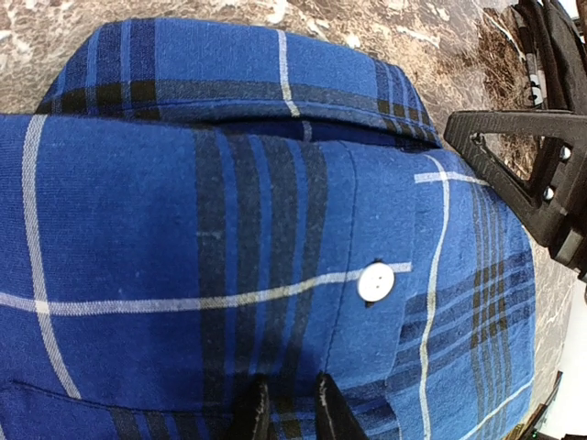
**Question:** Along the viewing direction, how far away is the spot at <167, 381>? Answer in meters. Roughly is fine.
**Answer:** 0.07 m

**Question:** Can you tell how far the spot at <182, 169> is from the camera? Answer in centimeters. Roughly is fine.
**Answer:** 6 cm

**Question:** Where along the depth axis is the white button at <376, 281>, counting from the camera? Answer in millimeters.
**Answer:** 91 mm

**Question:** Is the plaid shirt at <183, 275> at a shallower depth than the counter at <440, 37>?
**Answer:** Yes

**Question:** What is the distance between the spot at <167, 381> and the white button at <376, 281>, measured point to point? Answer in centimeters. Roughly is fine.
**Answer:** 7 cm

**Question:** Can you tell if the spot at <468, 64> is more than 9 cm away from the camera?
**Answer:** Yes

